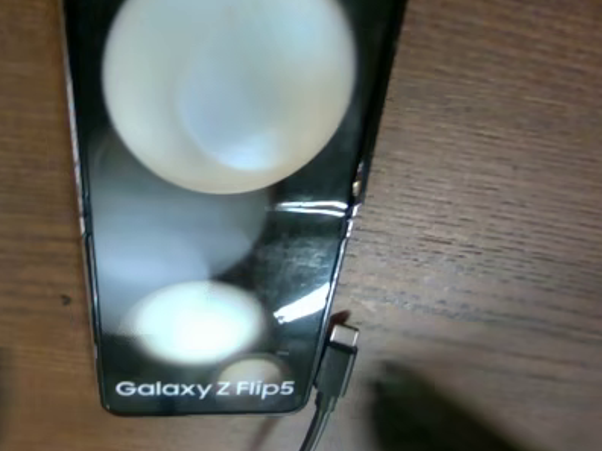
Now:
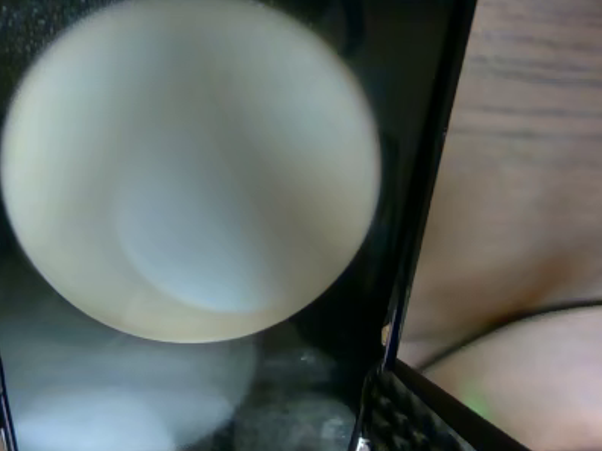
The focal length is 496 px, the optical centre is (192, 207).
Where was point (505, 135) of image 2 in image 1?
[523, 374]
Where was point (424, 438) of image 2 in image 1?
on the gripper
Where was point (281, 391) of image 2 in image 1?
moved
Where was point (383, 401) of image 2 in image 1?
on the gripper
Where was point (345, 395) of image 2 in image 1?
moved
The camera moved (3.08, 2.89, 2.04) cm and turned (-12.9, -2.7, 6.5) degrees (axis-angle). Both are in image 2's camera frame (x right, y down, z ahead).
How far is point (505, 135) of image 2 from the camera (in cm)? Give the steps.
Same point in image 1: (523, 374)
Lens distortion: small
Corrected for the turn = (523, 374) rotated by (12.9, 2.7, -6.5) degrees = (554, 221)
Disparity in y = 221 - 135 = 86 px
Pixels from centre = 221 - 207 = 14 px
Depth = (focal length * move down - pixels from centre * move ahead) / disparity = (496 * 2.89 - 14 * 2.04) / 86 = (1433.44 - 28.56) / 86 = 1404.88 / 86 = 16.3 cm
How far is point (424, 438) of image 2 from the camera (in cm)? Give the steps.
Same point in image 1: it moves with the camera, so can't triangulate
Depth by eye ~ 7.7 cm
